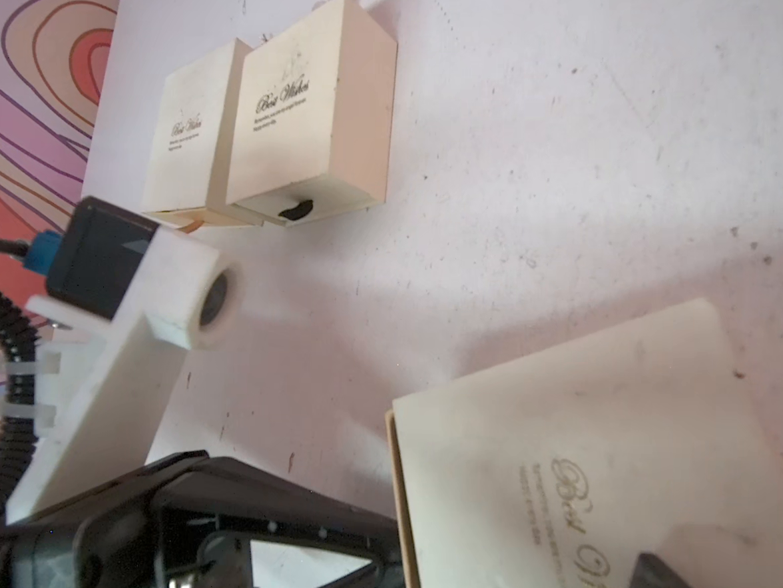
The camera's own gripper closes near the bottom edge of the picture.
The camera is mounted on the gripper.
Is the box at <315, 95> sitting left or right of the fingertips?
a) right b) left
b
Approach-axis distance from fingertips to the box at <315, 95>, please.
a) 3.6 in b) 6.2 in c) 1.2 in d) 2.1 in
b
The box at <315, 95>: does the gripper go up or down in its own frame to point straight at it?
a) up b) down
a
